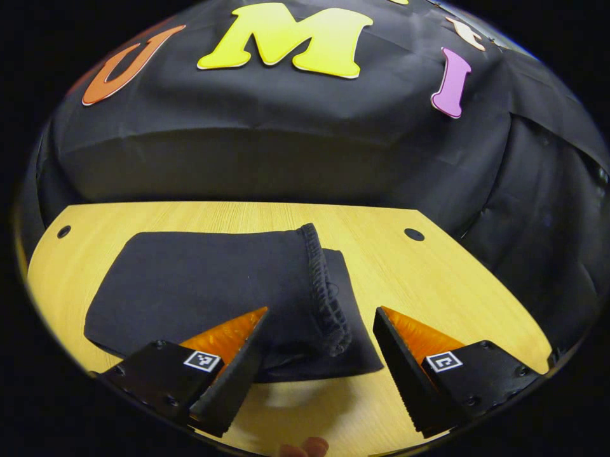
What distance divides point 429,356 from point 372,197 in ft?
1.604

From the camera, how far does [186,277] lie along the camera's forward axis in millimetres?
222

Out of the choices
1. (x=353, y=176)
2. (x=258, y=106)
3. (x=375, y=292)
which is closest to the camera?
(x=375, y=292)

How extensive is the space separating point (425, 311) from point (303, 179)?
37.2 cm

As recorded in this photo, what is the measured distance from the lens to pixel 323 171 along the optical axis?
43.2 centimetres

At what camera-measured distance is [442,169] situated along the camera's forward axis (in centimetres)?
48.4

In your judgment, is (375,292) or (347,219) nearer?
(375,292)

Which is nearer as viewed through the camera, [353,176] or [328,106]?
[328,106]

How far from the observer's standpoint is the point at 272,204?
1.468 ft

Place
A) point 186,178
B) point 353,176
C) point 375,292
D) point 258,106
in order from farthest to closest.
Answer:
1. point 353,176
2. point 186,178
3. point 258,106
4. point 375,292

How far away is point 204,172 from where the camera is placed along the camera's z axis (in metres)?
0.385

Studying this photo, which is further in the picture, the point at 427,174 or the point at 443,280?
the point at 427,174

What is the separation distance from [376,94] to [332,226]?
0.347 metres

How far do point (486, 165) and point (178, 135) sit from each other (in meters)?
0.949

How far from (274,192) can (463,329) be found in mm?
468

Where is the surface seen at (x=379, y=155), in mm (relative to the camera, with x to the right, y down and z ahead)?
(171, -200, 430)

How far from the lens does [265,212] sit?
41.6 centimetres

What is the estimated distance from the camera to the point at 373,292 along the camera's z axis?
26.0cm

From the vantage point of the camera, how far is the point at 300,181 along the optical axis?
1.438 feet

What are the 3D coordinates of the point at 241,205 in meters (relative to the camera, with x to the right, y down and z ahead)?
(-0.140, -0.056, 0.425)

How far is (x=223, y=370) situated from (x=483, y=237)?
90.8 cm

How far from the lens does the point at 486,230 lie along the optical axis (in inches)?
22.42

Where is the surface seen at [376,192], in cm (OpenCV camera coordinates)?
(18.4, -10.9, 49.8)
